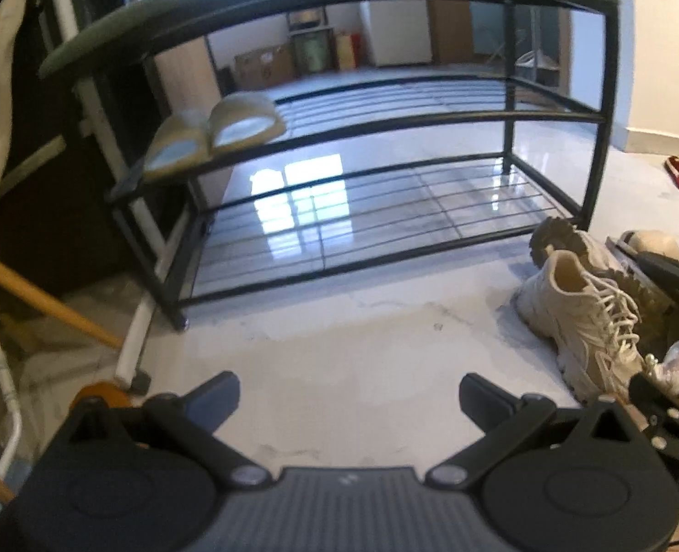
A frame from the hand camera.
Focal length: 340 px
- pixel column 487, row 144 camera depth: 0.915 m
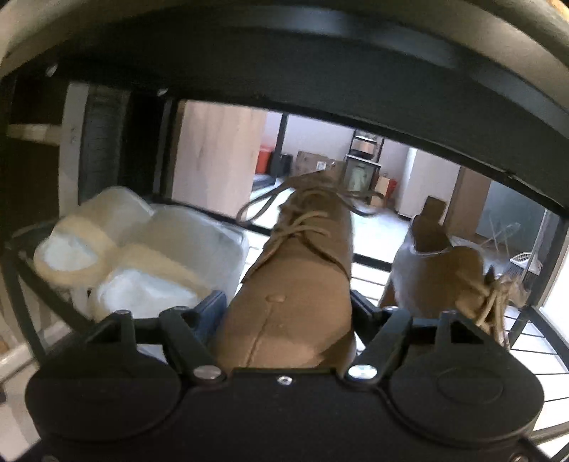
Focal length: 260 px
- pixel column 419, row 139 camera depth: 0.318 m
